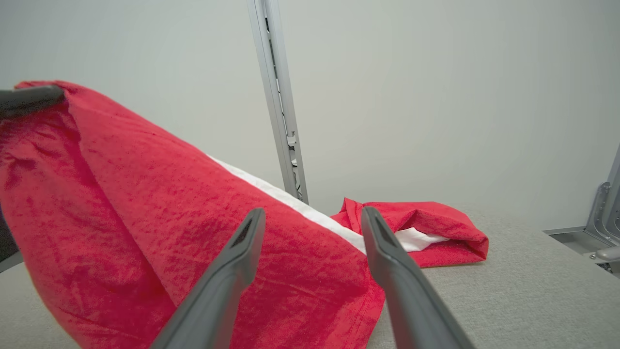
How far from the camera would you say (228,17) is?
583mm

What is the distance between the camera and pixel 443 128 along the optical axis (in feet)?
2.179

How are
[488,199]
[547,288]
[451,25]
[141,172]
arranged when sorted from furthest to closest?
[488,199]
[451,25]
[547,288]
[141,172]

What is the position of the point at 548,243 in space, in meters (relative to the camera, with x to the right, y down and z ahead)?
(0.329, 0.096, 0.311)

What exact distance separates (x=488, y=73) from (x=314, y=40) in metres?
0.466

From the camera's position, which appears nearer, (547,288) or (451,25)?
(547,288)

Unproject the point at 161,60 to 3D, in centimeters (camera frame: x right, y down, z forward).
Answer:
(-38.6, -29.5, 61.4)

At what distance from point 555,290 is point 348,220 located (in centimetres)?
24.6

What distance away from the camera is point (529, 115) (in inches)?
25.01

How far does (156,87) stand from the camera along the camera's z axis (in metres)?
0.637

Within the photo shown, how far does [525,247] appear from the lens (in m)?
0.310

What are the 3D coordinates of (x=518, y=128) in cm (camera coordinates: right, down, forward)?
(59.0, -12.5, 65.0)

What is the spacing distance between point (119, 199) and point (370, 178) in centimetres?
65.0

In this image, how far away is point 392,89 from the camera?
637mm

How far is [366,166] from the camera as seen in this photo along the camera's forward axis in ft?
2.342

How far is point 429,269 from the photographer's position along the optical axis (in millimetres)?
289

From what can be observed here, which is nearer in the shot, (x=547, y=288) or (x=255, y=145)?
(x=547, y=288)

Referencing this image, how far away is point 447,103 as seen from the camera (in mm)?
641

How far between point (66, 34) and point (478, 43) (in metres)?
1.059

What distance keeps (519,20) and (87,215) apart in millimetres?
889

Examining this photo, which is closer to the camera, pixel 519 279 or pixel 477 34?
pixel 519 279

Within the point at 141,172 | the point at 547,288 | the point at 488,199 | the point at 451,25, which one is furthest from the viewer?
the point at 488,199

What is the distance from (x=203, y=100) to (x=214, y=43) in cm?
15.0
